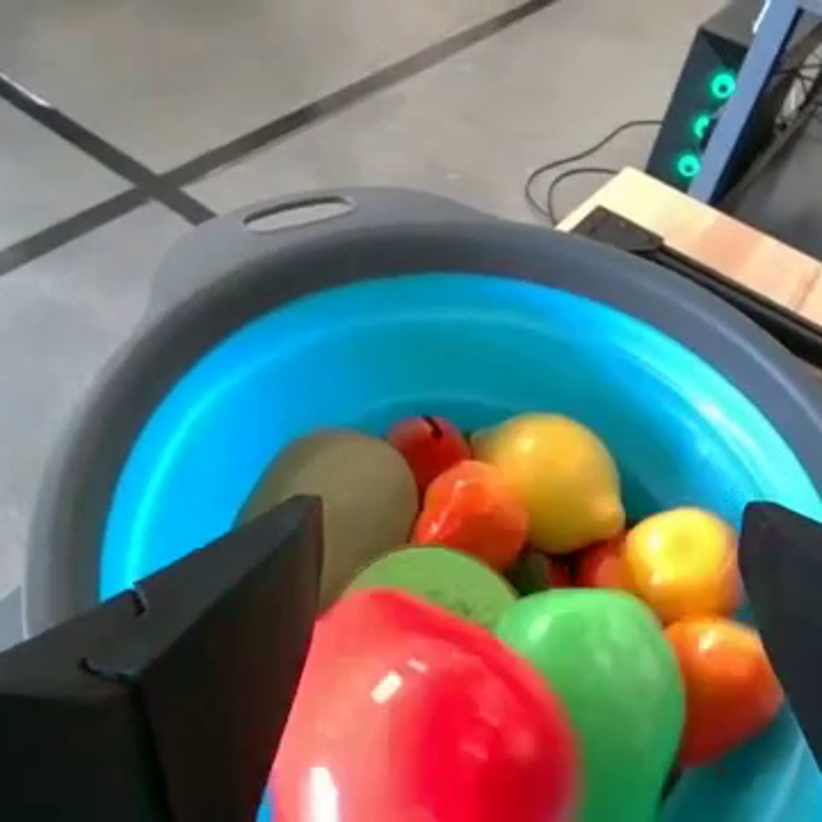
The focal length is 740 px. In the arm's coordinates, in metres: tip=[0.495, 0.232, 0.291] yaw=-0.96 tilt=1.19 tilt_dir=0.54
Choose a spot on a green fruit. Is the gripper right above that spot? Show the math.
Green fruit: pixel (610, 674)
Going straight down, the gripper lands at: (495, 653)
Offset right in the image ≈ 0.029 m
Offset up in the image ≈ 0.010 m (measured parallel to the ground, though from here the point appears below the landing spot)
Image right, in the arm's axes = (cos(yaw), sin(yaw)) = (cos(-0.96), sin(-0.96)) = (0.574, -0.819)
Image up, in the arm's axes = (-sin(yaw), cos(yaw)) = (0.819, 0.574)
Move = offset right × image right + offset up × image up = 0.029 × (0.574, -0.819) + 0.010 × (0.819, 0.574) = (0.025, -0.018) m
New position = tip + move = (0.495, 0.232) + (0.025, -0.018) = (0.520, 0.214) m
Distance to move = √(0.025² + (-0.018)²) = 0.031 m
Lined up (within 0.02 m)? 0.031 ≥ 0.02, so no
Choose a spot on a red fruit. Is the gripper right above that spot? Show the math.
Red fruit: pixel (425, 697)
Going straight down, the gripper lands at: (495, 653)
Offset right in the image ≈ -0.012 m
Offset up in the image ≈ -0.010 m
Image right, in the arm's axes = (cos(yaw), sin(yaw)) = (cos(-0.96), sin(-0.96)) = (0.574, -0.819)
Image up, in the arm's axes = (-sin(yaw), cos(yaw)) = (0.819, 0.574)
Move = offset right × image right + offset up × image up = -0.012 × (0.574, -0.819) + (-0.010) × (0.819, 0.574) = (-0.015, 0.004) m
New position = tip + move = (0.495, 0.232) + (-0.015, 0.004) = (0.480, 0.236) m
Distance to move = √((-0.015)² + 0.004²) = 0.016 m
Lined up (within 0.02 m)? 0.016 < 0.02, so yes
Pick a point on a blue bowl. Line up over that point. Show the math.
Blue bowl: pixel (416, 343)
Going straight down, the gripper lands at: (495, 653)
Offset right in the image ≈ -0.017 m
Offset up in the image ≈ 0.124 m
Image right, in the arm's axes = (cos(yaw), sin(yaw)) = (cos(-0.96), sin(-0.96)) = (0.574, -0.819)
Image up, in the arm's axes = (-sin(yaw), cos(yaw)) = (0.819, 0.574)
Move = offset right × image right + offset up × image up = -0.017 × (0.574, -0.819) + 0.124 × (0.819, 0.574) = (0.092, 0.085) m
New position = tip + move = (0.495, 0.232) + (0.092, 0.085) = (0.587, 0.317) m
Distance to move = √(0.092² + 0.085²) = 0.125 m
Lined up before moving (within 0.02 m)? 0.125 ≥ 0.02, so no
